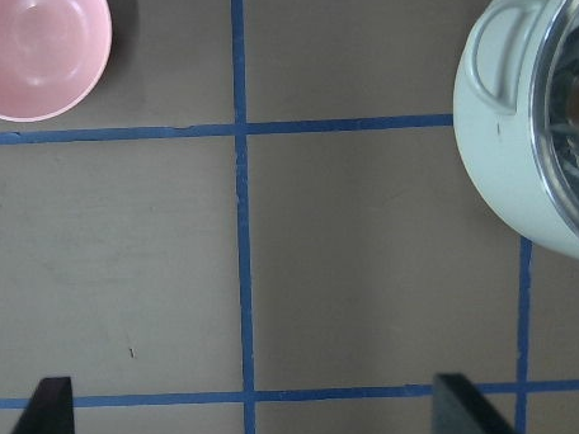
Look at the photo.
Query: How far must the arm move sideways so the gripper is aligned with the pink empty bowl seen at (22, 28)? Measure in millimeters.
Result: left 161 mm
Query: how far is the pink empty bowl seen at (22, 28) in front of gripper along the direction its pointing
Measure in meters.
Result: 0.338 m
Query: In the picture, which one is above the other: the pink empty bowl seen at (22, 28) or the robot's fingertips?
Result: the pink empty bowl seen at (22, 28)
